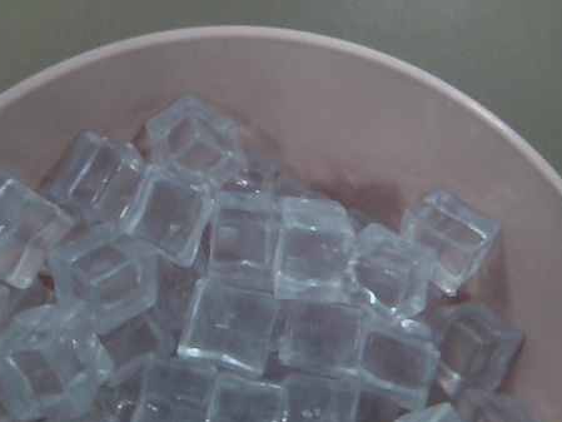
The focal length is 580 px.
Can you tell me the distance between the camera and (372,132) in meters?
0.187

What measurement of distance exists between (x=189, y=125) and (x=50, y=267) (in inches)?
2.26

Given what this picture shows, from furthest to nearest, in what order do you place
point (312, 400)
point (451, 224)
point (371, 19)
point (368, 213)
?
point (371, 19) > point (368, 213) > point (451, 224) > point (312, 400)

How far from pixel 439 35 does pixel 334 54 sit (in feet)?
0.497

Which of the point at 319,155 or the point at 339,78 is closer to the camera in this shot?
the point at 339,78

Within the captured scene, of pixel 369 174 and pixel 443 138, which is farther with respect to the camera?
pixel 369 174

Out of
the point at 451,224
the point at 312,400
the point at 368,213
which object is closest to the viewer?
the point at 312,400

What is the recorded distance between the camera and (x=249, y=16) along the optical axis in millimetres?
279

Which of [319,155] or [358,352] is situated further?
[319,155]

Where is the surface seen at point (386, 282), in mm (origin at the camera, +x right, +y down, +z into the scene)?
(32, 22, 179)

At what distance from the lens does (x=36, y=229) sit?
159mm

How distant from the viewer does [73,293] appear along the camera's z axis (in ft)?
0.527

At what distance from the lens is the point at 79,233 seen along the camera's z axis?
165 millimetres

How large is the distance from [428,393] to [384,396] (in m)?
0.015

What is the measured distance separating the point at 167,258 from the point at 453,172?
0.302 ft

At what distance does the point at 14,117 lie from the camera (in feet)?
0.482

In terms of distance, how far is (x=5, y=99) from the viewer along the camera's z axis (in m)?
0.143

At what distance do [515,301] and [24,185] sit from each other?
0.152 metres

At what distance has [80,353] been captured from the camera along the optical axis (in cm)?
15.6

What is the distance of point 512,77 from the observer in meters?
0.293

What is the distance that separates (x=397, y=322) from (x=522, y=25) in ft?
0.659

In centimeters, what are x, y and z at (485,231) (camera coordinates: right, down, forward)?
(6.4, 0.6, 18.5)

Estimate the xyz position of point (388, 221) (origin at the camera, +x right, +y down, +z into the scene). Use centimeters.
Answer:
(3.8, 0.3, 20.5)
